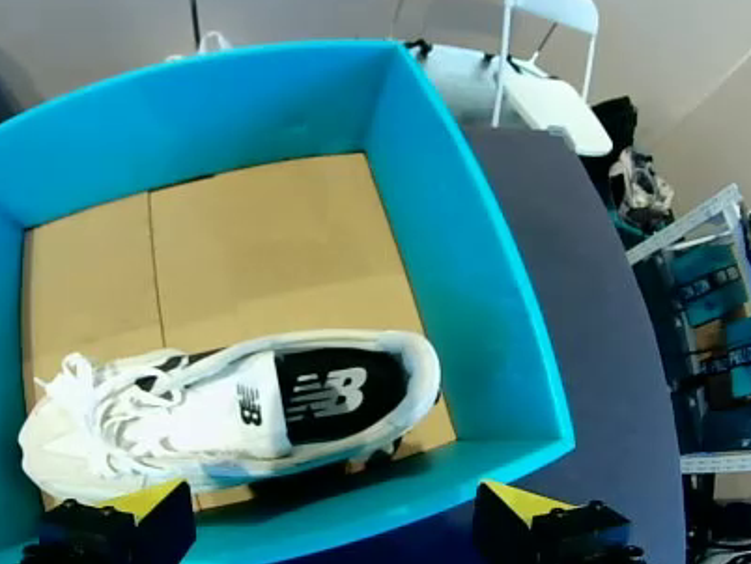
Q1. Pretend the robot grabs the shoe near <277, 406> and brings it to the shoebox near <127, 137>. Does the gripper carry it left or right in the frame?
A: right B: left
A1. B

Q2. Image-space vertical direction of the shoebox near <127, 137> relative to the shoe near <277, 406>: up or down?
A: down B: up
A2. B

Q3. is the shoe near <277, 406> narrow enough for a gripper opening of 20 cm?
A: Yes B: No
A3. A

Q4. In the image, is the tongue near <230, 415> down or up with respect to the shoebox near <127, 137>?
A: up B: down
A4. B

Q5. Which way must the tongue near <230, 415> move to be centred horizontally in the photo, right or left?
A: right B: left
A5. A

